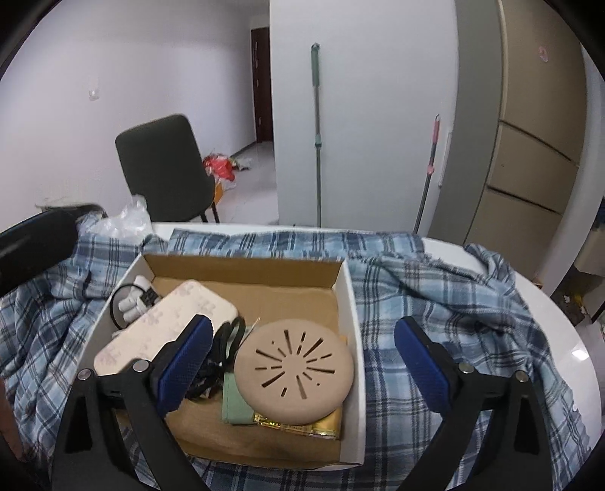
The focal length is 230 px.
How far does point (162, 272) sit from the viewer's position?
249mm

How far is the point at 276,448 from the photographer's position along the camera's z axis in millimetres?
124

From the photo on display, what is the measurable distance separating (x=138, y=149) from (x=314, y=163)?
88.2 centimetres

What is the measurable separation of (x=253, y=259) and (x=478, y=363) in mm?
255

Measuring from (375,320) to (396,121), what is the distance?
1.103m

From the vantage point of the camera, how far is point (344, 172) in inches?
46.77

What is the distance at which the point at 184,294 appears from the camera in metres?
0.211

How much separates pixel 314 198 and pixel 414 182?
583mm

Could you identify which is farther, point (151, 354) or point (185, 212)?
point (185, 212)

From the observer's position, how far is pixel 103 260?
0.746 ft

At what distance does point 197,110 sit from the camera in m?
2.068

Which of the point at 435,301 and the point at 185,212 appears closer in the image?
the point at 435,301

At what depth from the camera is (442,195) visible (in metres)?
1.082

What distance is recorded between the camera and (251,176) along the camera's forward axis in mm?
2541

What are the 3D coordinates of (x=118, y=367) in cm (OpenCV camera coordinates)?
(-14.9, 9.4, 12.8)

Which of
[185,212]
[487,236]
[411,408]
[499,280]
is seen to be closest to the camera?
[411,408]

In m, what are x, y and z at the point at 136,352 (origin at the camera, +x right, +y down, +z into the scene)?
(-0.139, 0.085, 0.145)
